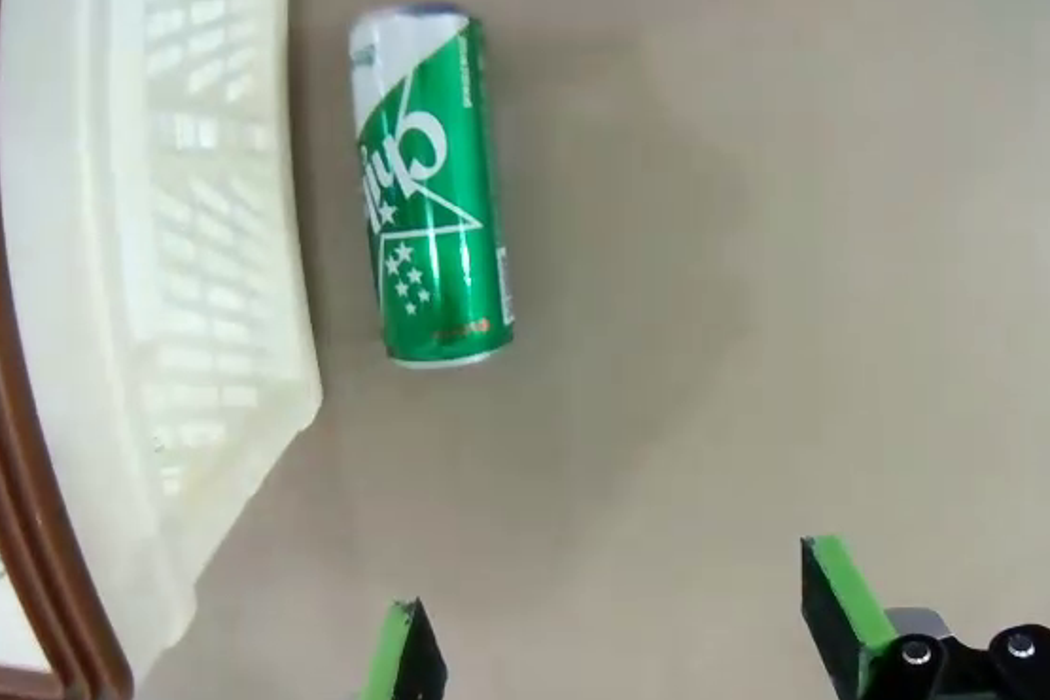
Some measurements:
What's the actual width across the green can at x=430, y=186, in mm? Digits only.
48
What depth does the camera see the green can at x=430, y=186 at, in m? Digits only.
0.232
